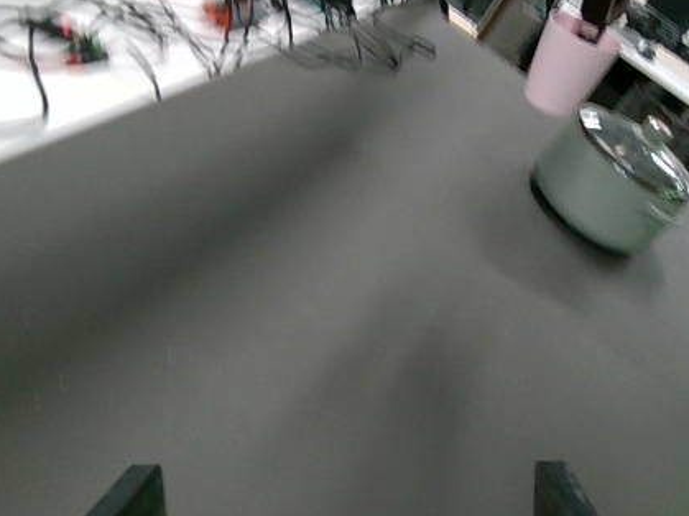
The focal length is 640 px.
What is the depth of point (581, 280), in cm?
95.3
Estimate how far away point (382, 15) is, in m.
1.309
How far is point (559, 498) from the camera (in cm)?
12.9
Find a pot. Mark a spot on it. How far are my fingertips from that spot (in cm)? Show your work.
Where the fingertips would meet: pixel (351, 504), depth ≈ 16.4 cm
Pot: pixel (607, 175), depth ≈ 96.9 cm
Ahead = object depth − fingertip depth = 96.9 − 16.4 = 80.5 cm
Right of the fingertips ≈ 33.9 cm
Down from the fingertips ≈ -19.7 cm
Straight-line distance = √(ahead² + right² + down²) = √(80.5² + 33.9² + (-19.7)²) = 89.5 cm
